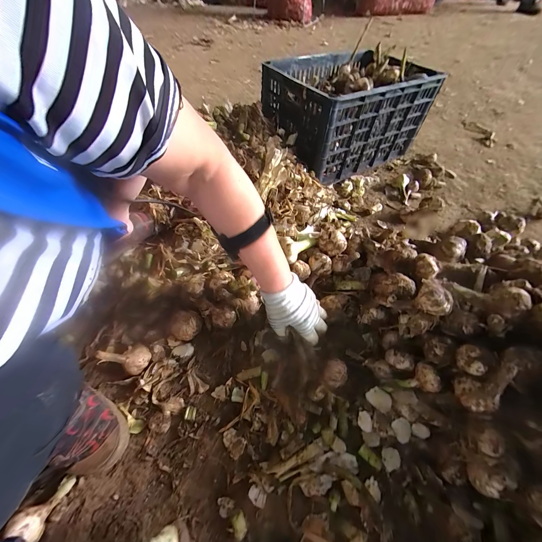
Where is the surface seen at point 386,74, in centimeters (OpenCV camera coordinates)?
(33.4, -56.7, 66.2)

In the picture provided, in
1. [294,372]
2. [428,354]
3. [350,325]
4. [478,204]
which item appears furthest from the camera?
[478,204]

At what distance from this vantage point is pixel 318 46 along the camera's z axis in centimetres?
162.8

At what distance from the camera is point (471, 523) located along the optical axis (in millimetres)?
269

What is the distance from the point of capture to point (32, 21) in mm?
102

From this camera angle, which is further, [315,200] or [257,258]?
[315,200]

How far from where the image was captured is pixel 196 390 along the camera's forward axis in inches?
15.24

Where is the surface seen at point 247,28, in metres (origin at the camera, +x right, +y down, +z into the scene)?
(-0.207, -2.142, 2.019)

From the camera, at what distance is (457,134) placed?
924 mm

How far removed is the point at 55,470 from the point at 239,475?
9.73 inches

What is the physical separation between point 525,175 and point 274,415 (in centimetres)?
109.2

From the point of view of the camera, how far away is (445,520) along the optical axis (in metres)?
0.28

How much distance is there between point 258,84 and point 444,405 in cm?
146.5

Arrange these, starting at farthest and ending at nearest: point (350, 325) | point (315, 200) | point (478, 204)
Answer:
1. point (478, 204)
2. point (315, 200)
3. point (350, 325)

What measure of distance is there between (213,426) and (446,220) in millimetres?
757

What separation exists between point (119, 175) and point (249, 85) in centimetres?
134.2

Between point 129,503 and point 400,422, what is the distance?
0.40 meters

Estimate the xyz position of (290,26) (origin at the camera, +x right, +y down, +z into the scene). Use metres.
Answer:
(0.175, -2.140, 2.007)

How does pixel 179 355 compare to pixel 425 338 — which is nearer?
pixel 425 338

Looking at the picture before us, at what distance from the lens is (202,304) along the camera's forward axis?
0.39 metres

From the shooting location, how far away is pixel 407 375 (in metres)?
0.36

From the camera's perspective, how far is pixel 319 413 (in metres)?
0.36
